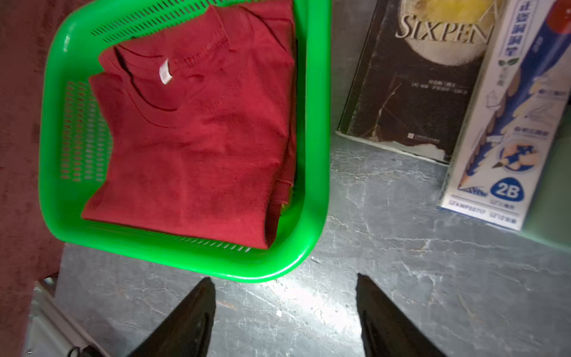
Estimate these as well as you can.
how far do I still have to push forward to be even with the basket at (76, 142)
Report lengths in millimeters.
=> 217 millimeters
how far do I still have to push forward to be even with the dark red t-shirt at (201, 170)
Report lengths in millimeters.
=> 132 millimeters
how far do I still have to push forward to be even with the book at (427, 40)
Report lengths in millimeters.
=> 158 millimeters
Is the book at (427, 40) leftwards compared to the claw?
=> no
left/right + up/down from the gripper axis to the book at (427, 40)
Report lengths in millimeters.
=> right 134 millimeters, then up 110 millimeters
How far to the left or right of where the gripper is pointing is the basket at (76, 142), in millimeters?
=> left 304 millimeters
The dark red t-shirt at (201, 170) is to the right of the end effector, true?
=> no
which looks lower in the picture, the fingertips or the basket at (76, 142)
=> the fingertips
